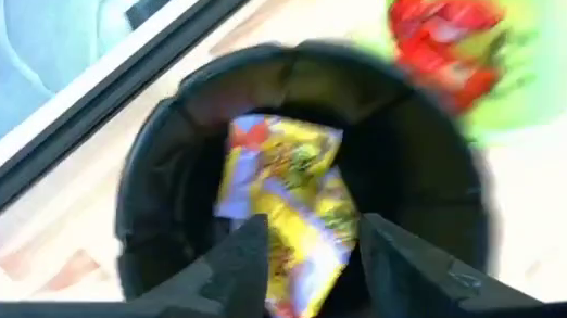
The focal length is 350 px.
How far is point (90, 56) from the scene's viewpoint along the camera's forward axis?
1.103 m

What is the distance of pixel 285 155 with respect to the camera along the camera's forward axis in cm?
25.5

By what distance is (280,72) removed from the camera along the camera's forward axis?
185 millimetres

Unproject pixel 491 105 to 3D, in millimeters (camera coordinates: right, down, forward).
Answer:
(160, -41, 269)

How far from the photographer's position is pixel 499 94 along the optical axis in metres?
0.270

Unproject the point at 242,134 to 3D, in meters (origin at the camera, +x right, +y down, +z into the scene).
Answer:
(-0.029, -0.018, 0.253)

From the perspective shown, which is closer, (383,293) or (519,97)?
(383,293)

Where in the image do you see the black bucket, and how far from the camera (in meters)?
[425,175], 0.204 meters

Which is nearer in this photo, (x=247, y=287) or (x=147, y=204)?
(x=247, y=287)

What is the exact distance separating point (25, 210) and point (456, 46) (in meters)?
0.360

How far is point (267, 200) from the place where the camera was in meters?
0.243

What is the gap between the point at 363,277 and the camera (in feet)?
0.850

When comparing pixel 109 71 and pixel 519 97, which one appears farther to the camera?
pixel 109 71

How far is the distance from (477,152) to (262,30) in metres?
0.202

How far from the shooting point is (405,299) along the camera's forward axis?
0.075 m

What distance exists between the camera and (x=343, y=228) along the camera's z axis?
0.770ft

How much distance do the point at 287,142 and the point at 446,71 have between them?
13.3 cm

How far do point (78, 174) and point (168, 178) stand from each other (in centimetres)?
12.1
